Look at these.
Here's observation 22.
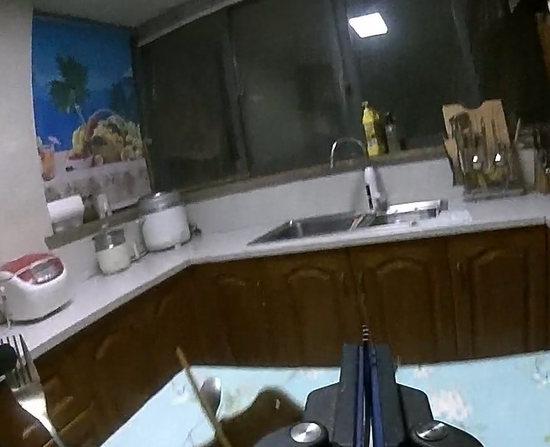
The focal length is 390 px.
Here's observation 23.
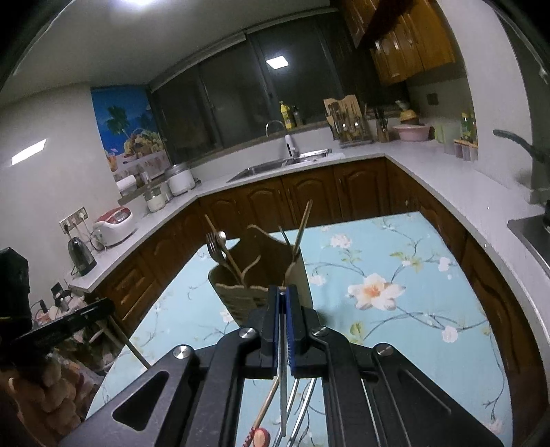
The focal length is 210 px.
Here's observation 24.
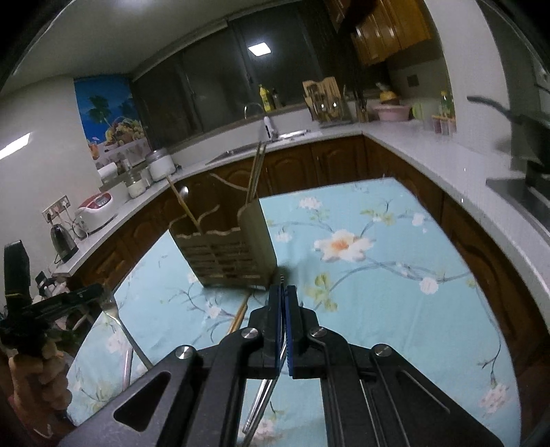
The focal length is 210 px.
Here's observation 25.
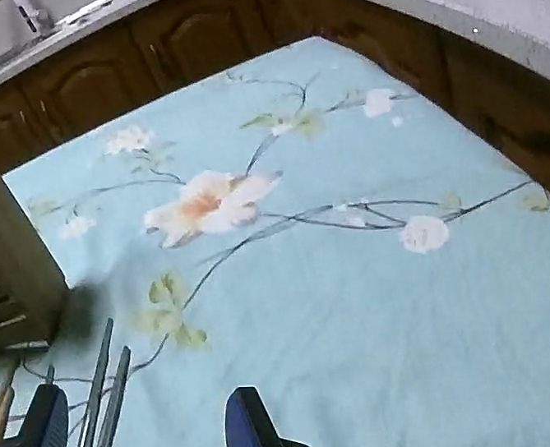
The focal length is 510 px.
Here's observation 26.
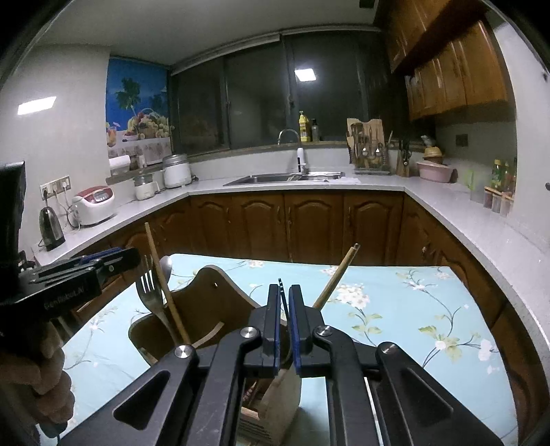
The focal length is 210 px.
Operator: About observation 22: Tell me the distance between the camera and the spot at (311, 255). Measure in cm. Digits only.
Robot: 144
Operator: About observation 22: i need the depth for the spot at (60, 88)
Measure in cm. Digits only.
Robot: 184
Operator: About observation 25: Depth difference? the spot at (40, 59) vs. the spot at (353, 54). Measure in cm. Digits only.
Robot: 71
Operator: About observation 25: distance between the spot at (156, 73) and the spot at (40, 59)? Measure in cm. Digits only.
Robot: 33
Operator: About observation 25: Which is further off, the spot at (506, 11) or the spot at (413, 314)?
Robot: spot at (506, 11)
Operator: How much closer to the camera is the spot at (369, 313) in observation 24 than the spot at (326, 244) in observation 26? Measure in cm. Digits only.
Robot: 106
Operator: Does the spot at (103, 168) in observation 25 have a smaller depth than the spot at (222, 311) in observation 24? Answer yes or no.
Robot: No.
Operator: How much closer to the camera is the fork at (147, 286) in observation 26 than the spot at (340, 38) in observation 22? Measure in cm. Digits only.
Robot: 176
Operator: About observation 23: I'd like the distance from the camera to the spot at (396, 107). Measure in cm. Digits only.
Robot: 144
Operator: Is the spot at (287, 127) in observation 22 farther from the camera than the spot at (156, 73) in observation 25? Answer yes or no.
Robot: Yes.
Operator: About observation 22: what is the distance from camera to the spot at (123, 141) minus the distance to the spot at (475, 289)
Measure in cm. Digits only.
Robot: 107
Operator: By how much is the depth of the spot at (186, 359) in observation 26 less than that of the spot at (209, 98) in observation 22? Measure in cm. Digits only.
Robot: 225
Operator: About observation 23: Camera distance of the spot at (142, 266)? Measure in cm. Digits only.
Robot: 104
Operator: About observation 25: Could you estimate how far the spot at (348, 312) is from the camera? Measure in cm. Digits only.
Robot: 26
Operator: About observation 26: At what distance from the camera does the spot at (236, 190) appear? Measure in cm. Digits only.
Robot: 131
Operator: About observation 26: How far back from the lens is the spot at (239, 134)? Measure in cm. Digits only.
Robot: 186
